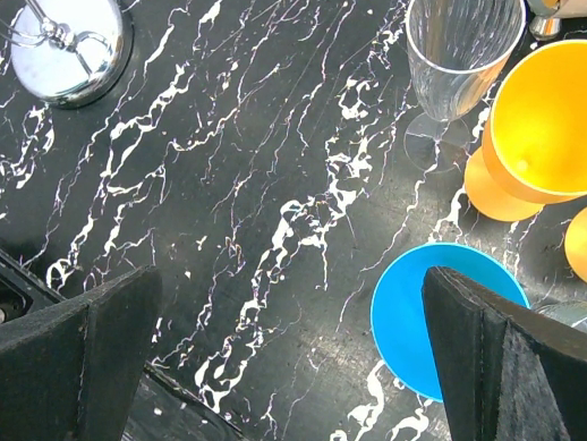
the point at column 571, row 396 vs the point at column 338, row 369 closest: The point at column 571, row 396
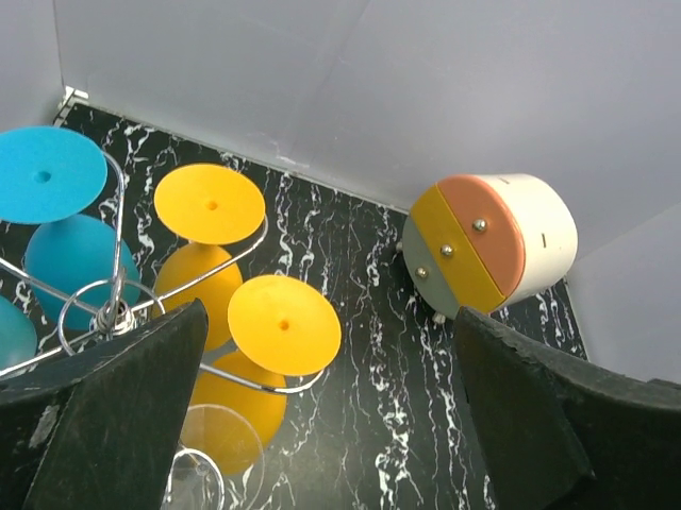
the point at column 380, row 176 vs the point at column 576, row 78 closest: The point at column 576, row 78
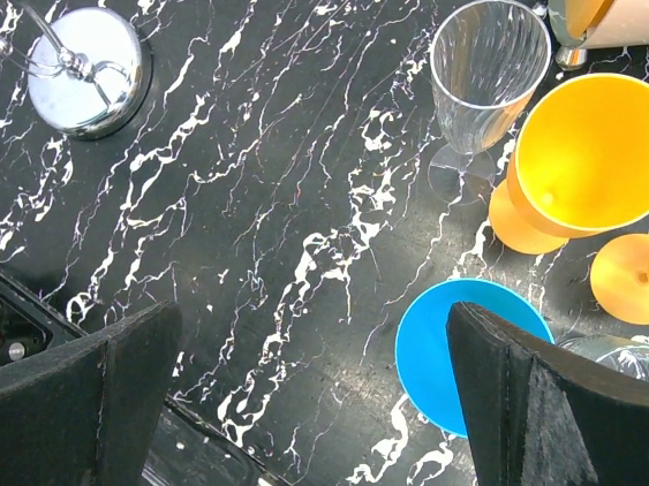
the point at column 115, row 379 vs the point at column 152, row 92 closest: The point at column 115, row 379
